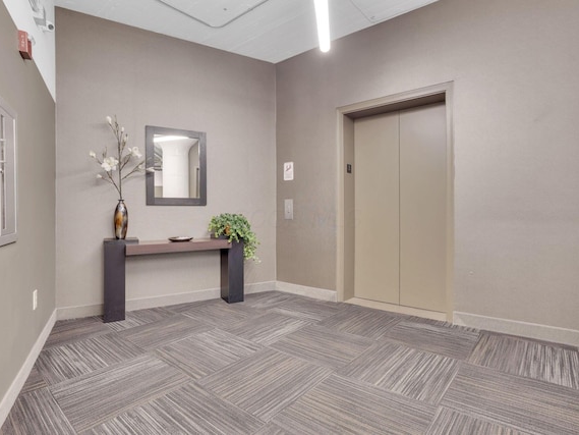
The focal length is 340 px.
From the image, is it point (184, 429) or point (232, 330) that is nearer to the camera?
point (184, 429)

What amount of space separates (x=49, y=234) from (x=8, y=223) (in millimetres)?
1299

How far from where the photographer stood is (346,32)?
379 cm

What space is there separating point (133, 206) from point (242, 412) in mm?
2615

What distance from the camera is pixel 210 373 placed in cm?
224

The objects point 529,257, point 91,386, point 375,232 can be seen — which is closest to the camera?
point 91,386

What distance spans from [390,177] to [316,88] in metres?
1.42

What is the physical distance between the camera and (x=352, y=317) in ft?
11.2

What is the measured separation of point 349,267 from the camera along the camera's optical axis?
4088 mm

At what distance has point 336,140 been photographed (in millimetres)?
3976

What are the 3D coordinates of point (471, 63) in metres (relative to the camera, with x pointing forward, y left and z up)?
(3.01, -1.61, 1.36)

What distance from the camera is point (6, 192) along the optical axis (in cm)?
184

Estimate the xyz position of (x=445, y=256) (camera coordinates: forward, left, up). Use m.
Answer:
(3.40, -1.56, -0.39)

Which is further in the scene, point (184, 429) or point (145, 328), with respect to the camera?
point (145, 328)

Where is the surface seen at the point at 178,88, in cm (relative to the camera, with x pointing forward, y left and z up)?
(395, 127, 148)

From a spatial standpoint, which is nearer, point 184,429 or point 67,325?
point 184,429

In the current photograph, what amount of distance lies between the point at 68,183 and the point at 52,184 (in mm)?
229

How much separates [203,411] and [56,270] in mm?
2369

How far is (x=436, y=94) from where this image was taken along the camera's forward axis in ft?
10.6

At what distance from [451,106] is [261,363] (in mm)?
2750

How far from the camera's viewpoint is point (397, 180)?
3747mm

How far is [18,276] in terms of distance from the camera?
207cm

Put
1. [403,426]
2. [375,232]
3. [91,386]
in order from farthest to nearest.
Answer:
1. [375,232]
2. [91,386]
3. [403,426]
